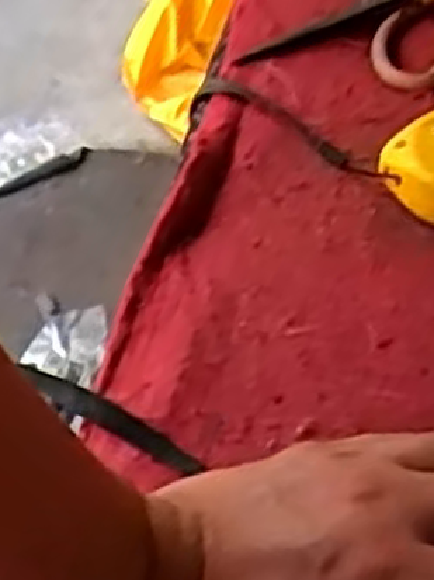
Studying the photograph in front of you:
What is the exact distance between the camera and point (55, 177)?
5.954 ft

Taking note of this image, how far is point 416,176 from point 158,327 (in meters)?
0.141

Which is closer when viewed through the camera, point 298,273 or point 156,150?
point 298,273

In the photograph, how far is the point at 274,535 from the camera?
35.6cm

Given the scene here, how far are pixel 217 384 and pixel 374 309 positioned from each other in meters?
0.081

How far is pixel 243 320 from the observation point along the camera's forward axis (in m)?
0.497

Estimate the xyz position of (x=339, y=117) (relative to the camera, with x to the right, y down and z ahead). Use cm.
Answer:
(6.4, -9.0, 60.7)

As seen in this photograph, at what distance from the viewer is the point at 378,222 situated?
53.8 cm

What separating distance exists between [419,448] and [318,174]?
0.214m

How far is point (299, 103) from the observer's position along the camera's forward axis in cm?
59.2

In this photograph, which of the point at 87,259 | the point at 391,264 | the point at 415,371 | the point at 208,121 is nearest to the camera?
the point at 415,371

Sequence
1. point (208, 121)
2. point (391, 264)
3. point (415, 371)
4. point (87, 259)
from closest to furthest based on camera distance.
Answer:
point (415, 371) → point (391, 264) → point (208, 121) → point (87, 259)

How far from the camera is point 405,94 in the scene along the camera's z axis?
598mm

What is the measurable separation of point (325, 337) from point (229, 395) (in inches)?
2.02

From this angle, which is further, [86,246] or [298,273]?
[86,246]

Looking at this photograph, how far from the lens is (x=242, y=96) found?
60.3 centimetres

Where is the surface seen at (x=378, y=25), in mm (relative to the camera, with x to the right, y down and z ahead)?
(90, -145, 645)

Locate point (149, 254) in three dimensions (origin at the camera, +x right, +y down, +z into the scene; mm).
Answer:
(-31, -16, 521)

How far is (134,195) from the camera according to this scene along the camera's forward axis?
177.8cm

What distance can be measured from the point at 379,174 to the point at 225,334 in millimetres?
117

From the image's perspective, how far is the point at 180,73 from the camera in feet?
6.228

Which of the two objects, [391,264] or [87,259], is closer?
[391,264]

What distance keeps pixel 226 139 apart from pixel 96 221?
1211mm
